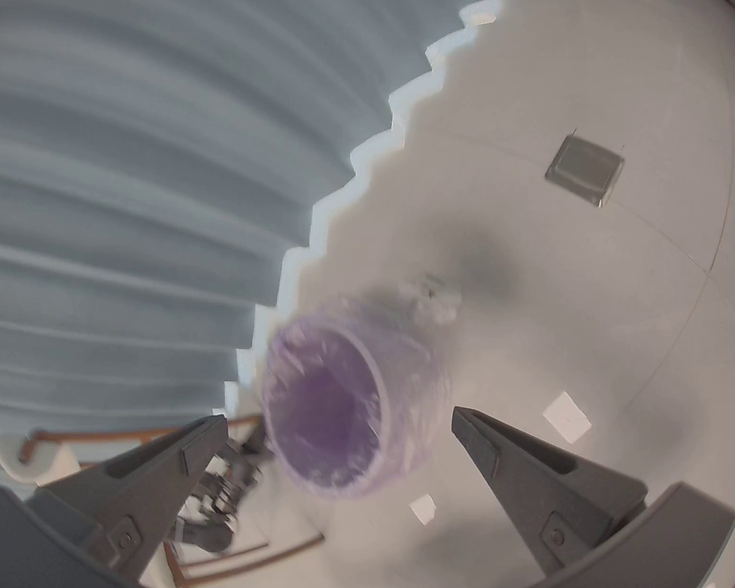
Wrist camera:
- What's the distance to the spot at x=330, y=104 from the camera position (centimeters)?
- Maybe 48.3 centimetres.
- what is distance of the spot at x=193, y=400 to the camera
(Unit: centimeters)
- Estimated at 74.9 centimetres.
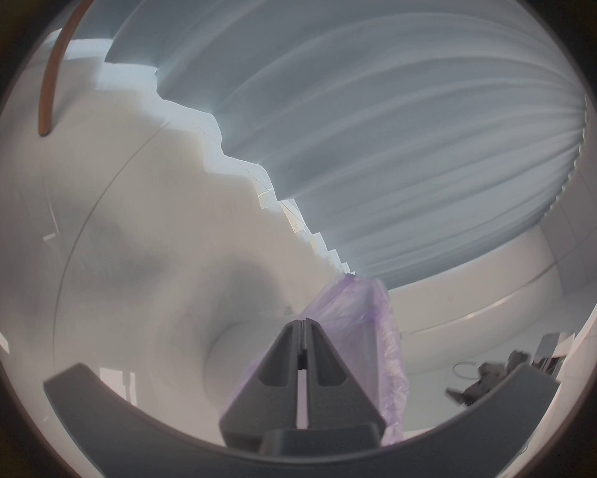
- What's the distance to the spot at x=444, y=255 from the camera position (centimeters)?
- Maybe 107.1 centimetres.
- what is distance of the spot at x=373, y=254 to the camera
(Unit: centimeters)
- Estimated at 91.0 centimetres.
